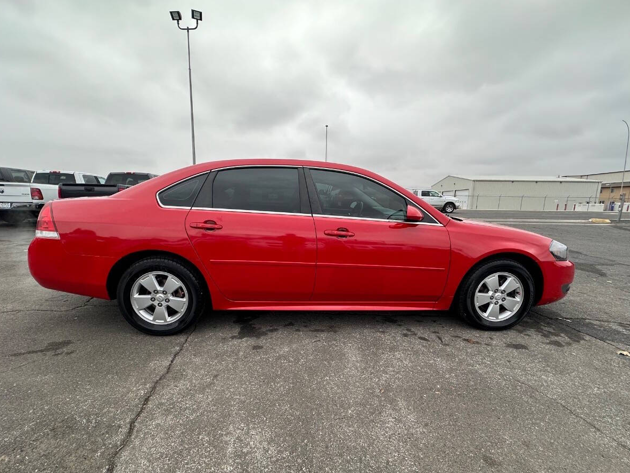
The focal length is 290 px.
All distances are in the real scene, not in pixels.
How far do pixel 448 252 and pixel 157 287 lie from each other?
2.67 m

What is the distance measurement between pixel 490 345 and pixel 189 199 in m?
3.00

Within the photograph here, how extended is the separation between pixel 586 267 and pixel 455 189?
2213 inches

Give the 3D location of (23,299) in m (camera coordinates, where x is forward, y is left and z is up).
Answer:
(3.35, 3.46, -0.76)

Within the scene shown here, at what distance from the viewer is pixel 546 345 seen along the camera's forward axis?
8.64 feet

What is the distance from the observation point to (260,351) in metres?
2.39

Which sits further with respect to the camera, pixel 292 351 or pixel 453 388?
pixel 292 351

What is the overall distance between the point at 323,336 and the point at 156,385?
1380 mm

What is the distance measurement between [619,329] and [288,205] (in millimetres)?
3560

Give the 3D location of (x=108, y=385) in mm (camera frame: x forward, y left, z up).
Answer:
(1902, 1390, -1002)

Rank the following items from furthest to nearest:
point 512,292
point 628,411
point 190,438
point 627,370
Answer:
point 512,292 > point 627,370 > point 628,411 > point 190,438

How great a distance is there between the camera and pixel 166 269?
2546mm

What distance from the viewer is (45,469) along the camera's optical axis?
51.5 inches

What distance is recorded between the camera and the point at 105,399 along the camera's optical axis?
1778mm

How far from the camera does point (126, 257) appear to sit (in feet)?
8.35

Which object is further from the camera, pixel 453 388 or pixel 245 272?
pixel 245 272

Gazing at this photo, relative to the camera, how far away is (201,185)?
8.76 feet

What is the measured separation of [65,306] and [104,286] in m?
1.21

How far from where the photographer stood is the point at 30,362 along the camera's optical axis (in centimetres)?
212

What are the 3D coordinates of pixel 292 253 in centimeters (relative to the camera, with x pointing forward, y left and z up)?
(257, 21, -15)

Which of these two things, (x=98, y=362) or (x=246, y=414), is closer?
(x=246, y=414)

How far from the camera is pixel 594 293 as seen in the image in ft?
13.5

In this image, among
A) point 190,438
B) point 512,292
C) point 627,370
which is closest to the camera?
point 190,438
